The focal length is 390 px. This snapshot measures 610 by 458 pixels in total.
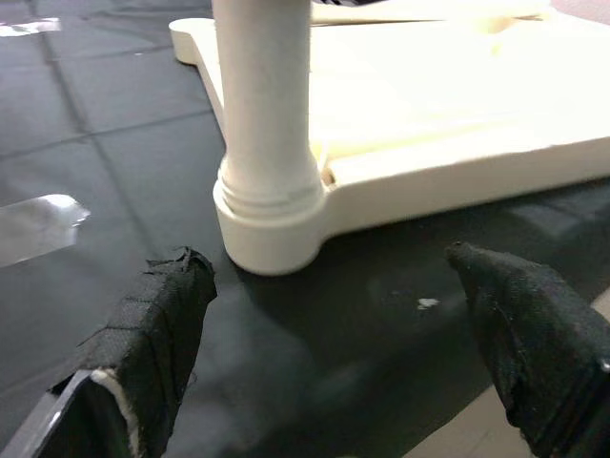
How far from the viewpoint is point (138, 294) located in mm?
76

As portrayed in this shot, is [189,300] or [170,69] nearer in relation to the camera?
[189,300]

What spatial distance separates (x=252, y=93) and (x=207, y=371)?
10.6cm

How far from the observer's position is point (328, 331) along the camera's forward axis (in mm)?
166

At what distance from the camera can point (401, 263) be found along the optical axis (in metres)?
0.196

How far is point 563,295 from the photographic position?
7.0cm

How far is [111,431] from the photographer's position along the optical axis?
0.063m

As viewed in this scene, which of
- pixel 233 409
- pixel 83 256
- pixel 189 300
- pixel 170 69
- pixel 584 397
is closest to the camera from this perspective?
pixel 584 397

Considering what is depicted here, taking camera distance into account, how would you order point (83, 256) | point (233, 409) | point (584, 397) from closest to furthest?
point (584, 397)
point (233, 409)
point (83, 256)

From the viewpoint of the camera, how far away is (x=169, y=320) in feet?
0.247

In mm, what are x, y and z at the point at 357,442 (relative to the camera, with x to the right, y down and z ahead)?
(21, 85, 155)

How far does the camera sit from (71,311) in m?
0.170

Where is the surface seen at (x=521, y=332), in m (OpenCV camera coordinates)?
(0.042, 0.019, 0.074)

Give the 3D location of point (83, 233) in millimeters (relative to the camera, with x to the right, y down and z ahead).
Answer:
(-120, 1, 209)

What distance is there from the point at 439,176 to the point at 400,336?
0.074 m

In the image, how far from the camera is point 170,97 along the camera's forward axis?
348mm

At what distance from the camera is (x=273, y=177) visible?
0.156 metres

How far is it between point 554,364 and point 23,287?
0.208m

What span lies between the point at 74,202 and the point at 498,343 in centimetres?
23.6

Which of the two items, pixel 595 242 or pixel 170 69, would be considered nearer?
pixel 595 242

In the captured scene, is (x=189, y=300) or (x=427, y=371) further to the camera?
(x=427, y=371)

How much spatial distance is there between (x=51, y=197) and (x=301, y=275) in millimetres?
163

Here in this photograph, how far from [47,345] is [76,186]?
12.0 centimetres
